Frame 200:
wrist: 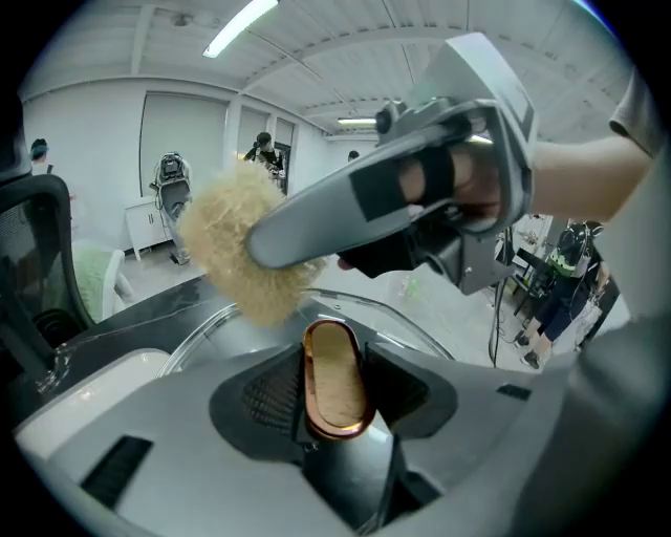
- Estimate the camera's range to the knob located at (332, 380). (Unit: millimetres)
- Approx. 59 mm.
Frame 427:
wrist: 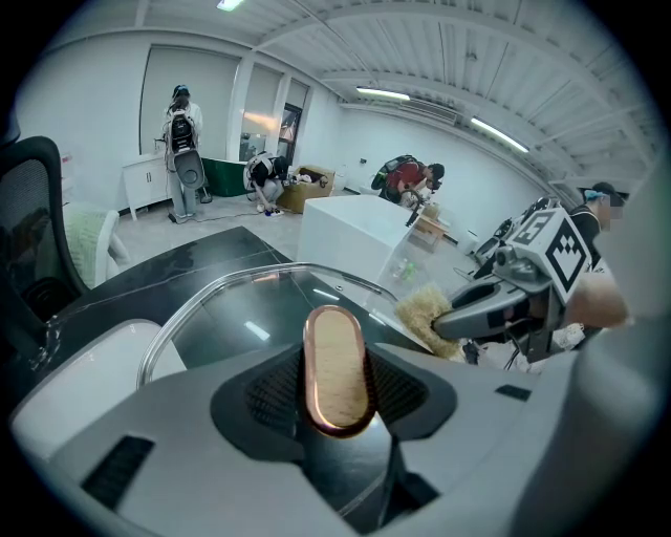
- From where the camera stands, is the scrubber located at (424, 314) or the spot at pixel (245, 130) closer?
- The scrubber located at (424, 314).
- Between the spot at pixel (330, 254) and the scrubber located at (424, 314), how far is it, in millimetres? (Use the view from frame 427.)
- Approx. 1003 mm.
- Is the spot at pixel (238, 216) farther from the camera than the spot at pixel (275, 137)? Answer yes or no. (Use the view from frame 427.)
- No.
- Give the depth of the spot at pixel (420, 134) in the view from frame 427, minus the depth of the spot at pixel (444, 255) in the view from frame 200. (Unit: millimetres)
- 2728 mm.
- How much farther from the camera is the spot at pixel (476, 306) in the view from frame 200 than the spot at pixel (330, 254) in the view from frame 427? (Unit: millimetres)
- 430 mm.
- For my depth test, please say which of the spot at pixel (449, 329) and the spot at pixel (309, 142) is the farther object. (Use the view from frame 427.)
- The spot at pixel (309, 142).
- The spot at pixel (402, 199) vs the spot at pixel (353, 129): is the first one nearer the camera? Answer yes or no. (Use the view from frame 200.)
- Yes.
